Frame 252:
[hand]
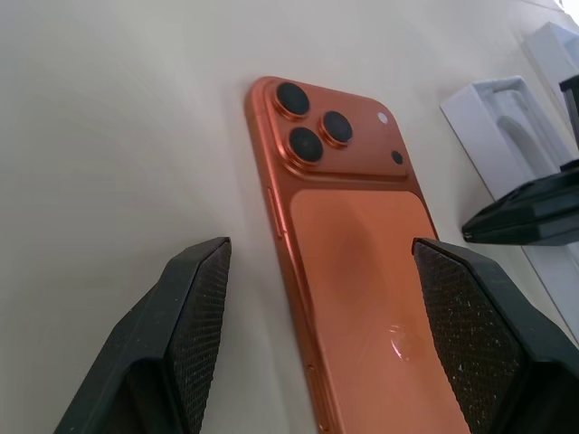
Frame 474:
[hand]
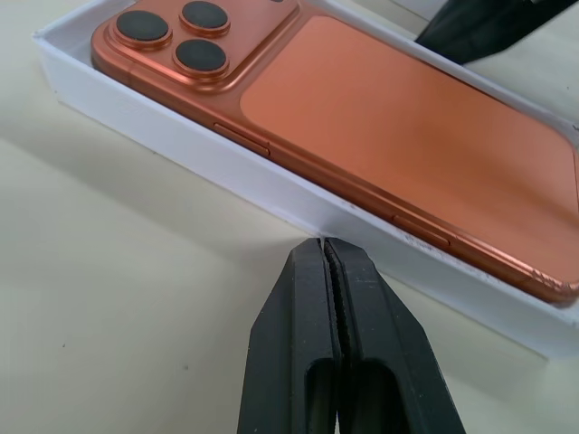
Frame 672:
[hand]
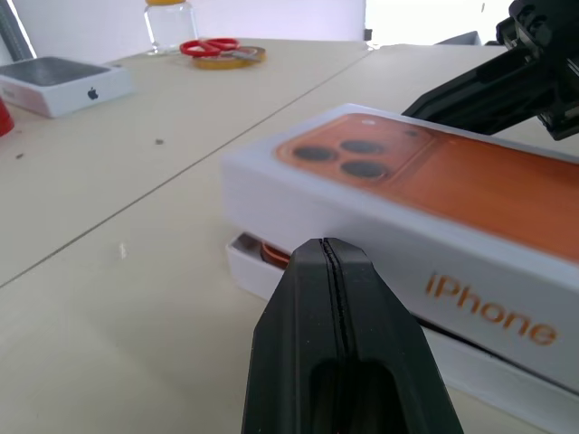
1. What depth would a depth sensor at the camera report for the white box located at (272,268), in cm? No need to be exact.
13 cm or so.
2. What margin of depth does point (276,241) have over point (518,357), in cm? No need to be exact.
By about 3 cm.
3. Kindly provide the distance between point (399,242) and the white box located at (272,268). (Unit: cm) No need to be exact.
Around 5 cm, point to point.
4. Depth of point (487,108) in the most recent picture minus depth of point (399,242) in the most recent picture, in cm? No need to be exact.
It's 6 cm deeper.
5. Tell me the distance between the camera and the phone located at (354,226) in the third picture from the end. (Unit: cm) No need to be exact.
Estimated at 12 cm.
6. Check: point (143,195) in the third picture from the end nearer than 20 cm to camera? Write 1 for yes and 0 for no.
1
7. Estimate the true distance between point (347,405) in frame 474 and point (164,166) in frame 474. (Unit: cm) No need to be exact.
Best guess: 8 cm.
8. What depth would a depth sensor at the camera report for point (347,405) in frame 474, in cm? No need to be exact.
It's 6 cm away.
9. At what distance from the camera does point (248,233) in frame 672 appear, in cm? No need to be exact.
13 cm.
